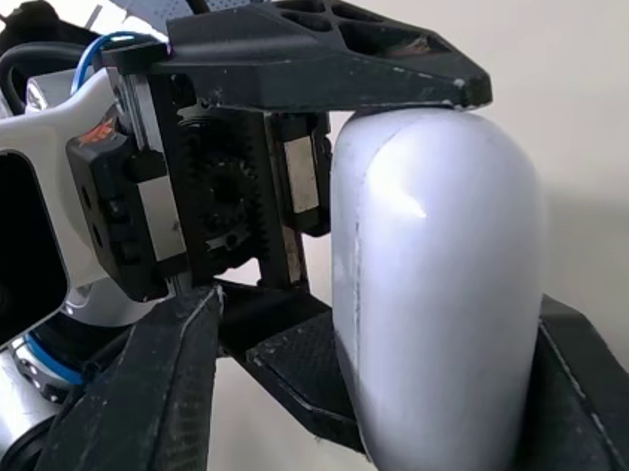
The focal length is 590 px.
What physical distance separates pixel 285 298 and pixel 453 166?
0.296 ft

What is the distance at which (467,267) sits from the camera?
6.3cm

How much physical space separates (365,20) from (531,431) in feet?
0.222

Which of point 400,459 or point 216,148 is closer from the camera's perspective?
point 400,459

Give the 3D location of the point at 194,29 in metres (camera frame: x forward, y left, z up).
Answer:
(0.112, 0.023, 0.040)

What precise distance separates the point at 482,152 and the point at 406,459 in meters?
0.038

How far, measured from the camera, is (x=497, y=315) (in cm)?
6.5

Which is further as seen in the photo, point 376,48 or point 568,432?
point 376,48

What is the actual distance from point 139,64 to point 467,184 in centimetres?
8.4

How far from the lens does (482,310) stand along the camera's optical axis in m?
0.064

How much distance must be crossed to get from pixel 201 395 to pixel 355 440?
27 mm

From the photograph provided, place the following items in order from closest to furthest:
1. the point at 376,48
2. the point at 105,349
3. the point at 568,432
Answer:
the point at 568,432 < the point at 376,48 < the point at 105,349

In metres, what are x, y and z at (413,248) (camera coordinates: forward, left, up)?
(0.064, -0.011, -0.001)

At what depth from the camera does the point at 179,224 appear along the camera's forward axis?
0.135m

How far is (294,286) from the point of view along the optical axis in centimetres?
15.6

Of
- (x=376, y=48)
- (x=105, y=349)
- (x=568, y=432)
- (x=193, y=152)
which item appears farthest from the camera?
(x=105, y=349)

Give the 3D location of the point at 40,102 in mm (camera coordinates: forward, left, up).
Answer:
(184, 88, 43)

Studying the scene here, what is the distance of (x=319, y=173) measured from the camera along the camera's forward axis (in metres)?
0.153

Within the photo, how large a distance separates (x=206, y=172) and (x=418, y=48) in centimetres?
6.7

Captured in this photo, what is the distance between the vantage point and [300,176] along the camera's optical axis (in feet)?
0.488

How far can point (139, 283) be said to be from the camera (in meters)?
0.137

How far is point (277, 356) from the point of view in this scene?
0.123m

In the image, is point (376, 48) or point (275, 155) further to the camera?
point (275, 155)
